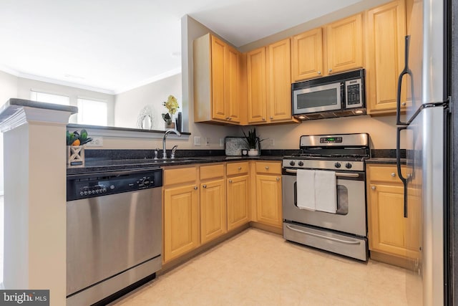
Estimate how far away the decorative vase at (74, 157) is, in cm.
137.0
